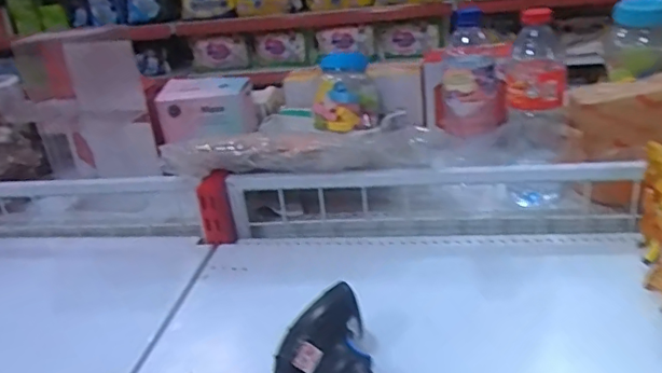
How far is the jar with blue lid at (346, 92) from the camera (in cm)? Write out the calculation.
Opposite edges: (346, 51), (346, 132)
True span ≈ 11.9 cm
Apparent span = 132 − 51 = 81 px
Focal length ≈ 600 px
Distance = focal length × true span ÷ apparent span = 600 × 11.9 ÷ 81 = 88.1 cm
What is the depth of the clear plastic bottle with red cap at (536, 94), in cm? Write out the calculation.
Opposite edges: (536, 8), (536, 206)
True span ≈ 22.7 cm
Apparent span = 206 − 8 = 198 px
Distance = focal length × true span ÷ apparent span = 600 × 22.7 ÷ 198 = 68.8 cm
